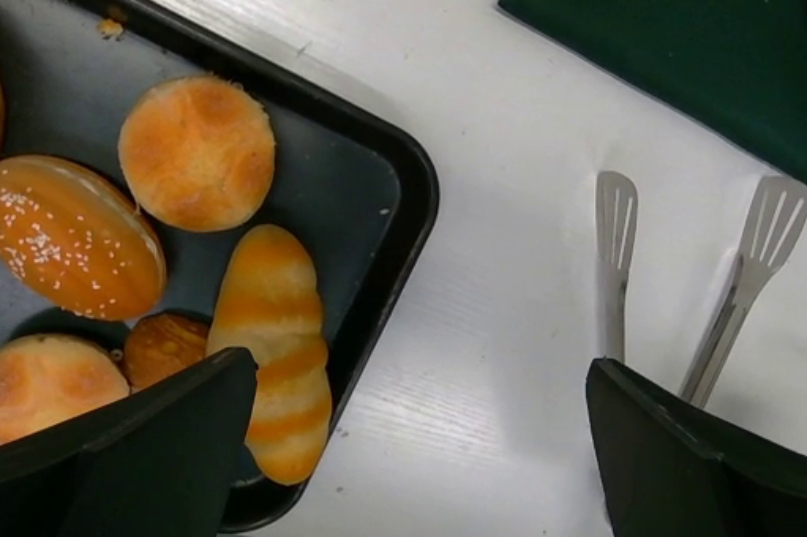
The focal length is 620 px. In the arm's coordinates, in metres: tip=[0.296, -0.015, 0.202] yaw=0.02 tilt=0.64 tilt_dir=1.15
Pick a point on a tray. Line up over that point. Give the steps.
Tray: at (356, 187)
Spot straight below the gripper: (321, 221)
Offset right in the picture ≈ 0.019 m
Offset up in the picture ≈ 0.017 m
Picture right, in the arm's axes = (cos(yaw), sin(yaw)) = (cos(0.02), sin(0.02)) = (1.000, 0.020)
Picture up, in the arm's axes = (-sin(yaw), cos(yaw)) = (-0.020, 1.000)
Move = offset right × picture right + offset up × picture up = 0.019 × (1.000, 0.020) + 0.017 × (-0.020, 1.000) = (0.019, 0.017) m
Goal = tip + move = (0.296, -0.015) + (0.019, 0.017) = (0.315, 0.002) m
Length of the move = √(0.019² + 0.017²) = 0.025 m
Lined up already (within 0.02 m)? 0.025 ≥ 0.02, so no
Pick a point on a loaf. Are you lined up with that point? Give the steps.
Loaf: at (269, 313)
Spot straight below the gripper: (321, 221)
Offset right in the picture ≈ -0.031 m
Offset up in the picture ≈ -0.035 m
Picture right, in the arm's axes = (cos(yaw), sin(yaw)) = (cos(0.02), sin(0.02)) = (1.000, 0.020)
Picture up, in the arm's axes = (-sin(yaw), cos(yaw)) = (-0.020, 1.000)
Move = offset right × picture right + offset up × picture up = -0.031 × (1.000, 0.020) + (-0.035) × (-0.020, 1.000) = (-0.030, -0.036) m
Goal = tip + move = (0.296, -0.015) + (-0.030, -0.036) = (0.266, -0.051) m
Length of the move = √((-0.030)² + (-0.036)²) = 0.047 m
Lined up (within 0.02 m)? 0.047 ≥ 0.02, so no
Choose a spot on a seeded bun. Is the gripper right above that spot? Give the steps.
Seeded bun: at (68, 234)
Spot straight below the gripper: (321, 221)
Offset right in the picture ≈ -0.107 m
Offset up in the picture ≈ 0.009 m (measured in the arm's xy plane; from this camera angle, the point appears below the landing spot)
Picture right, in the arm's axes = (cos(yaw), sin(yaw)) = (cos(0.02), sin(0.02)) = (1.000, 0.020)
Picture up, in the arm's axes = (-sin(yaw), cos(yaw)) = (-0.020, 1.000)
Move = offset right × picture right + offset up × picture up = -0.107 × (1.000, 0.020) + 0.009 × (-0.020, 1.000) = (-0.107, 0.007) m
Goal = tip + move = (0.296, -0.015) + (-0.107, 0.007) = (0.189, -0.008) m
Length of the move = √((-0.107)² + 0.007²) = 0.107 m
Lined up (within 0.02 m)? 0.107 ≥ 0.02, so no
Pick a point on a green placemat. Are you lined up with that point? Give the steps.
Green placemat: at (752, 49)
Spot straight below the gripper: (321, 221)
Offset right in the picture ≈ 0.249 m
Offset up in the picture ≈ 0.089 m
Picture right, in the arm's axes = (cos(yaw), sin(yaw)) = (cos(0.02), sin(0.02)) = (1.000, 0.020)
Picture up, in the arm's axes = (-sin(yaw), cos(yaw)) = (-0.020, 1.000)
Move = offset right × picture right + offset up × picture up = 0.249 × (1.000, 0.020) + 0.089 × (-0.020, 1.000) = (0.247, 0.094) m
Goal = tip + move = (0.296, -0.015) + (0.247, 0.094) = (0.543, 0.079) m
Length of the move = √(0.247² + 0.094²) = 0.264 m
Lined up (within 0.02 m)? 0.264 ≥ 0.02, so no
